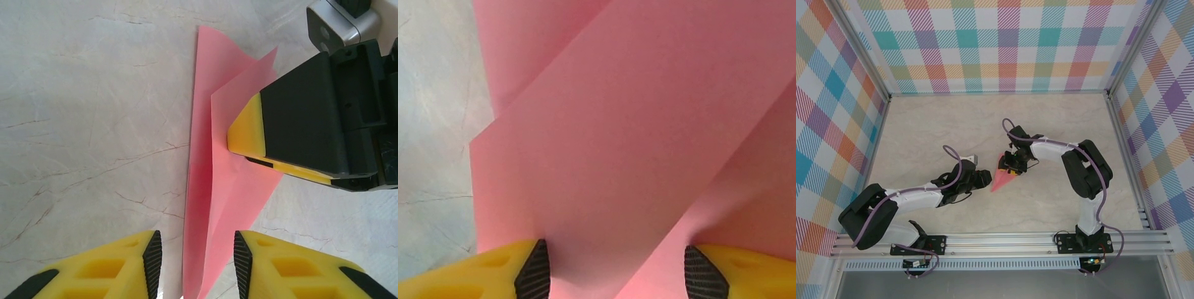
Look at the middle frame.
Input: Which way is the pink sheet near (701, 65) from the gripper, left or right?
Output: right
